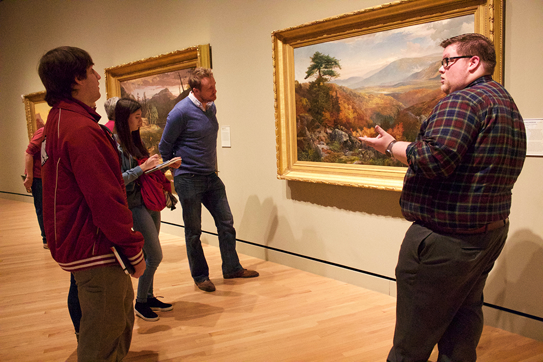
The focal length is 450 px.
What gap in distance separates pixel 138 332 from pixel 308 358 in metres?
1.43

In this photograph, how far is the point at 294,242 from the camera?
17.1 ft

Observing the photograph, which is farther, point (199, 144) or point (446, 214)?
point (199, 144)

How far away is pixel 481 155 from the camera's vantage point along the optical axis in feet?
7.04

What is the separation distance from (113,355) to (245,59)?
4048 mm

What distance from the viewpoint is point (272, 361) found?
315 centimetres

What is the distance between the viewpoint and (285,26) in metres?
4.96

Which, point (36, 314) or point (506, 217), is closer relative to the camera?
point (506, 217)

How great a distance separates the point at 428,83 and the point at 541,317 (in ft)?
6.59

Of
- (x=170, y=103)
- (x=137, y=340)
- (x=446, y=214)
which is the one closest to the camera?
(x=446, y=214)

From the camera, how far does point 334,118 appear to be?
460cm

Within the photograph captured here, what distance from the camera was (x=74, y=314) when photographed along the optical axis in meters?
3.04

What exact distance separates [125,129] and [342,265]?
8.43 ft

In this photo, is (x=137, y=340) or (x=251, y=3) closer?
(x=137, y=340)

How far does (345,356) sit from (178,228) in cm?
445

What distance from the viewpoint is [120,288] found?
7.48ft

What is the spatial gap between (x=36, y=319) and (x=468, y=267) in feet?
12.0

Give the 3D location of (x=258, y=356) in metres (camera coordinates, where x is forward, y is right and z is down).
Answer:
(3.22, -0.09, 1.26)

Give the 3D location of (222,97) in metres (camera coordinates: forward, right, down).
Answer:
(5.97, -0.65, -1.10)

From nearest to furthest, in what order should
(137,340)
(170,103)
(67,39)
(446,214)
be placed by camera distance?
(446,214), (137,340), (170,103), (67,39)

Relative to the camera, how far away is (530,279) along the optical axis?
3.36m

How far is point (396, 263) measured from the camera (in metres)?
4.22

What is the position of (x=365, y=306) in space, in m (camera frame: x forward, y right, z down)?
(4.06, 0.85, 1.13)
